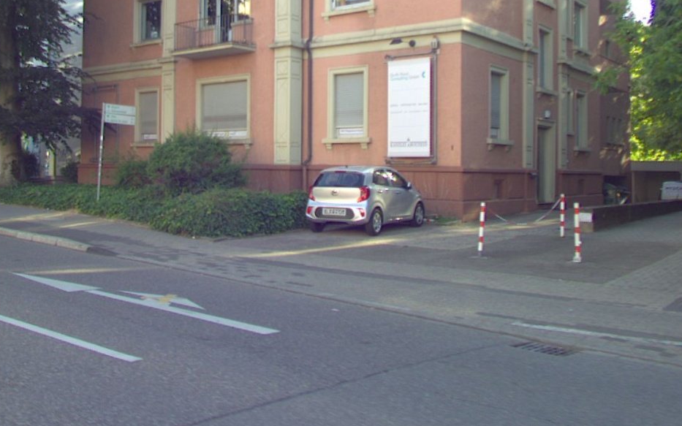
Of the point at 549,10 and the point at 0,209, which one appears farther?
the point at 549,10

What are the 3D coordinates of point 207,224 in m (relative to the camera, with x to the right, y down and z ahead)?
(-2.79, 0.25, 15.13)

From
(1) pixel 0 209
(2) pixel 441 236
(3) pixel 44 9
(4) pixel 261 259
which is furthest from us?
(1) pixel 0 209

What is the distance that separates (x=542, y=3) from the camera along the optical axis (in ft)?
78.8

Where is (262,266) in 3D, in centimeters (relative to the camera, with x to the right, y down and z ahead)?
(-131, 85, 1201)

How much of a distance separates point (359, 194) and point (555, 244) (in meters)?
3.98

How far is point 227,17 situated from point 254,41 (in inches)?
47.2

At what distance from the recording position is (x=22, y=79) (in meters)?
26.0

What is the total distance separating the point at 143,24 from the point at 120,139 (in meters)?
4.35

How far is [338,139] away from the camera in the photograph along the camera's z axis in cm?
2177

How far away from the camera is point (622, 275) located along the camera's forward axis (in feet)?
37.3

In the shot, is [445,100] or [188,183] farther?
[445,100]

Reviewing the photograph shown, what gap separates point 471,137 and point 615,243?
5350 millimetres

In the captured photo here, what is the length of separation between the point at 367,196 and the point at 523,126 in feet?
29.4

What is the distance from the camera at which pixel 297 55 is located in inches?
860

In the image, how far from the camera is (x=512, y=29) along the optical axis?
22.3 meters

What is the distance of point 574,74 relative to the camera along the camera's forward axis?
27.1m

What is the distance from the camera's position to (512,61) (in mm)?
22265

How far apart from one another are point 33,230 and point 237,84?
898 cm

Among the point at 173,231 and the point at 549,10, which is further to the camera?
the point at 549,10

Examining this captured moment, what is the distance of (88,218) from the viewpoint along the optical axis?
18689 millimetres

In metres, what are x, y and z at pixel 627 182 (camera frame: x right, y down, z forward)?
(14.23, -1.63, 39.66)

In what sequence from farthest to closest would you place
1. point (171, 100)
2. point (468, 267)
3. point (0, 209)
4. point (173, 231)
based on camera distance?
point (171, 100) → point (0, 209) → point (173, 231) → point (468, 267)
